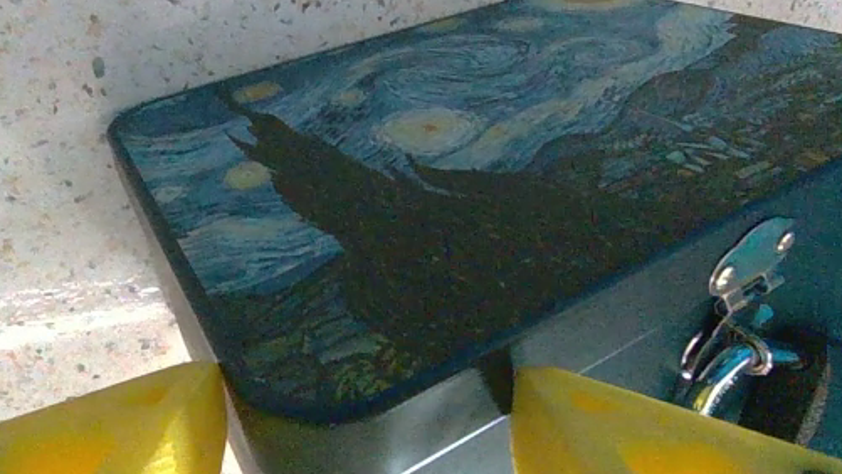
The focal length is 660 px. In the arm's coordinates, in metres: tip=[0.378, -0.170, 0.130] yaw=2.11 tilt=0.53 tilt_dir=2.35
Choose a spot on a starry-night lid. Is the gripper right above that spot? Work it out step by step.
Starry-night lid: at (373, 207)
Going straight down, the gripper lands at: (365, 400)
Offset right in the picture ≈ 0.017 m
Offset up in the picture ≈ 0.017 m
Picture right, in the arm's axes = (cos(yaw), sin(yaw)) = (cos(2.11), sin(2.11)) = (-0.513, 0.858)
Picture up, in the arm's axes = (-sin(yaw), cos(yaw)) = (-0.858, -0.513)
Move = offset right × picture right + offset up × picture up = 0.017 × (-0.513, 0.858) + 0.017 × (-0.858, -0.513) = (-0.023, 0.006) m
Goal = tip + move = (0.378, -0.170) + (-0.023, 0.006) = (0.355, -0.164) m
Distance to move = √((-0.023)² + 0.006²) = 0.024 m
Lined up (within 0.02 m)? 0.024 ≥ 0.02, so no
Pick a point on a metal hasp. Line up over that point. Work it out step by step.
Metal hasp: at (728, 350)
Going straight down, the gripper lands at: (365, 400)
Offset right in the picture ≈ 0.068 m
Offset up in the picture ≈ -0.008 m (measured parallel to the ground, though from here the point appears above the landing spot)
Picture right, in the arm's axes = (cos(yaw), sin(yaw)) = (cos(2.11), sin(2.11)) = (-0.513, 0.858)
Picture up, in the arm's axes = (-sin(yaw), cos(yaw)) = (-0.858, -0.513)
Move = offset right × picture right + offset up × picture up = 0.068 × (-0.513, 0.858) + (-0.008) × (-0.858, -0.513) = (-0.028, 0.062) m
Goal = tip + move = (0.378, -0.170) + (-0.028, 0.062) = (0.350, -0.108) m
Distance to move = √((-0.028)² + 0.062²) = 0.068 m
Lined up before moving (within 0.02 m)? 0.068 ≥ 0.02, so no
